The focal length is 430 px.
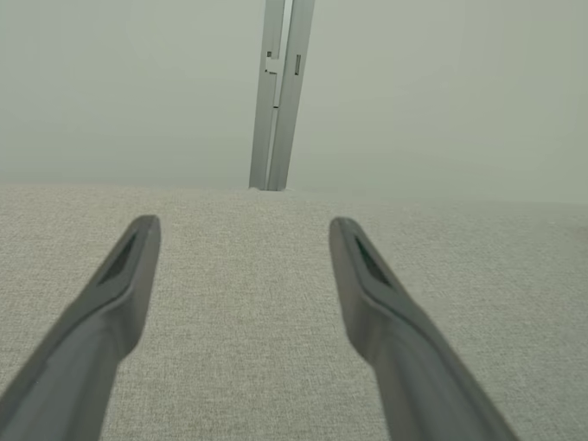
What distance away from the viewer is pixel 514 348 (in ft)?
1.085

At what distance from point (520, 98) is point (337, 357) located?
789 millimetres

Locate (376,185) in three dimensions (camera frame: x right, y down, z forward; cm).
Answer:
(16.8, -7.4, 91.1)

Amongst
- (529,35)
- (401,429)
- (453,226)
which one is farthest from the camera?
(529,35)

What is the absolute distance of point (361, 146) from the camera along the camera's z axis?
2.820 ft

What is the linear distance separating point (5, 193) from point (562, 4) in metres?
0.958

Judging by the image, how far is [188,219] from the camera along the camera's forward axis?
1.390 ft

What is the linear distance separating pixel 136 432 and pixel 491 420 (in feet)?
0.699

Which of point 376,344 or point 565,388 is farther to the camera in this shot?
point 565,388

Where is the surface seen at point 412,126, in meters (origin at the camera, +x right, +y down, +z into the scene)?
(0.229, -0.185, 0.863)

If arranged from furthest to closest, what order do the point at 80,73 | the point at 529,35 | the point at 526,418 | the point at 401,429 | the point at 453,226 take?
the point at 529,35, the point at 80,73, the point at 453,226, the point at 526,418, the point at 401,429

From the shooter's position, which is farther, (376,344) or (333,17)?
(333,17)

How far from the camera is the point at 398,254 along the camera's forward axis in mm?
417

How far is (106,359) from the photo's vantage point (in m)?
0.070

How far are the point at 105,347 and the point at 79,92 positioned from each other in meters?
0.755

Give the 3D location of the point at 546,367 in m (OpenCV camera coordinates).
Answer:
(0.174, 0.102, 0.320)

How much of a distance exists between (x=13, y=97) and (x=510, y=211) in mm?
798

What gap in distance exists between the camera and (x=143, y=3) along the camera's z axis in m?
0.651

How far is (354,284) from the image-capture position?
0.091 metres

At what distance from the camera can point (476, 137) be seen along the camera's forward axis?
905 millimetres

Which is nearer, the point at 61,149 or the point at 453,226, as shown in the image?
the point at 453,226

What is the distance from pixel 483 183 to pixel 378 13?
43.8cm

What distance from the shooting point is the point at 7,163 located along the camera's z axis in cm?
72.3
